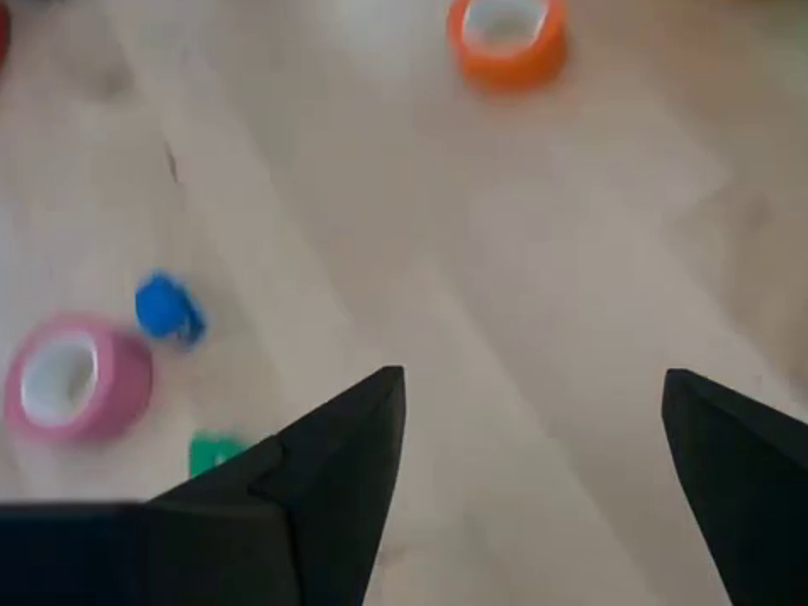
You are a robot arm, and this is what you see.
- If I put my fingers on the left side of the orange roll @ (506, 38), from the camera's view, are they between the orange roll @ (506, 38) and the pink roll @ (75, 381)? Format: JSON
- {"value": "yes"}
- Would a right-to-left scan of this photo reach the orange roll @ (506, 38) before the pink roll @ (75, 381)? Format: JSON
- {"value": "yes"}
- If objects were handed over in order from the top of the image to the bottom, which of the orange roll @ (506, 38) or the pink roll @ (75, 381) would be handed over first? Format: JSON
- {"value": "the orange roll"}
